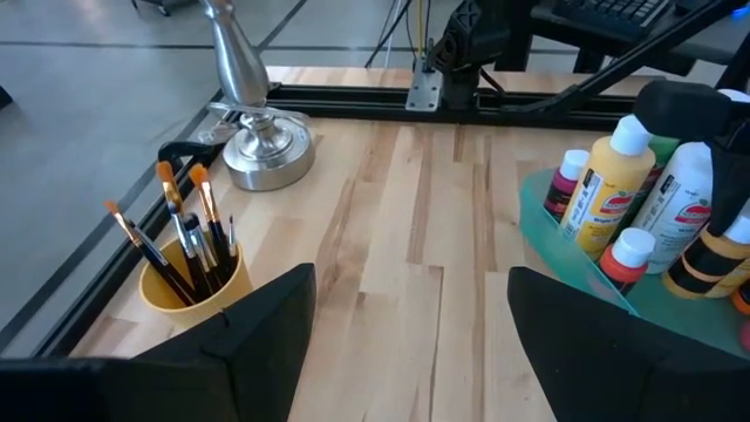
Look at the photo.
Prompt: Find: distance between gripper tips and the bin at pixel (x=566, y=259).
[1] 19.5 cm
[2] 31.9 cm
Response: [2]

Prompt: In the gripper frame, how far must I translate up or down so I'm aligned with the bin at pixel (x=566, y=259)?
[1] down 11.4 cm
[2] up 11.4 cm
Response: [1]

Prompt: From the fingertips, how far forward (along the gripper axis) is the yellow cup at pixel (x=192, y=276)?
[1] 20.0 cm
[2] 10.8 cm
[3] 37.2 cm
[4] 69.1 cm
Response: [1]

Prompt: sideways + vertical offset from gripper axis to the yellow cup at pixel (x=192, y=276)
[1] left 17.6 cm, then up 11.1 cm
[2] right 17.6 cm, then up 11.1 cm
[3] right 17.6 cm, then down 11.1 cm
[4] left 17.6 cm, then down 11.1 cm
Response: [4]

